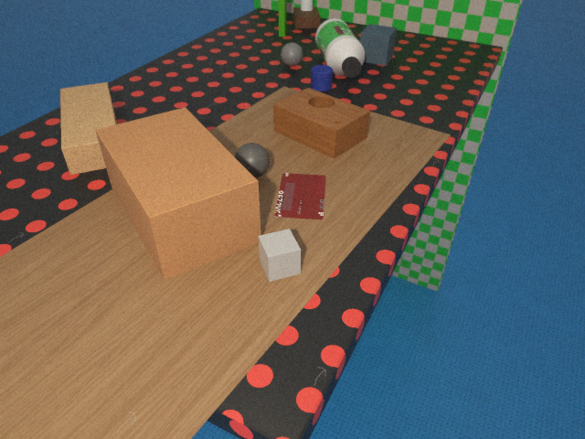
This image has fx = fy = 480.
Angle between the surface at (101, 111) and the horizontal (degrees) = 0
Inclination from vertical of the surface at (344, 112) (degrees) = 90
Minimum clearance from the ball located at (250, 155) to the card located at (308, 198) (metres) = 0.020
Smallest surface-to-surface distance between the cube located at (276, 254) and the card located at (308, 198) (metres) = 0.055
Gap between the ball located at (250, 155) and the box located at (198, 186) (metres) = 0.030
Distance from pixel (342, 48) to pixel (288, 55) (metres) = 0.104
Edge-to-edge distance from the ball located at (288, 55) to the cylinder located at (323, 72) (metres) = 0.070
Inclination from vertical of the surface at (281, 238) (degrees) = 90
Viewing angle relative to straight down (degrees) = 51
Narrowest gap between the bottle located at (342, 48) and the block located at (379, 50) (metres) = 0.008
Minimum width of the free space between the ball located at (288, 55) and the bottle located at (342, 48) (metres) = 0.031
